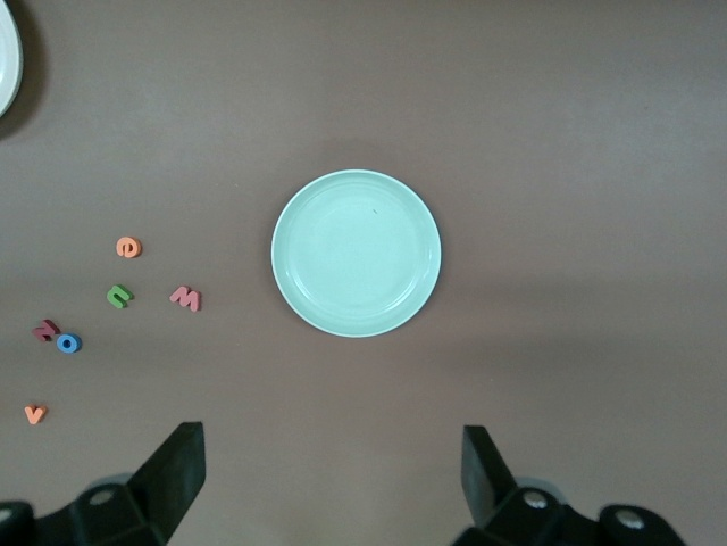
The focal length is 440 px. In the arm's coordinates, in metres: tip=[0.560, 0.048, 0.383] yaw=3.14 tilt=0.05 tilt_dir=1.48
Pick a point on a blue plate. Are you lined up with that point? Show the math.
Blue plate: pixel (357, 247)
Spot straight below the gripper: (355, 270)
Gap right in the image ≈ 0.002 m
Gap up in the image ≈ 0.029 m
Image right, in the arm's axes = (cos(yaw), sin(yaw)) = (cos(3.14), sin(3.14)) = (-1.000, 0.002)
Image up, in the arm's axes = (-sin(yaw), cos(yaw)) = (-0.002, -1.000)
Move = gap right × image right + gap up × image up = 0.002 × (-1.000, 0.002) + 0.029 × (-0.002, -1.000) = (-0.002, -0.029) m
Goal = tip + move = (0.560, 0.048) + (-0.002, -0.029) = (0.558, 0.019) m
Distance to move = √((-0.002)² + (-0.029)²) = 0.029 m
Lined up (within 0.02 m)? 0.029 ≥ 0.02, so no
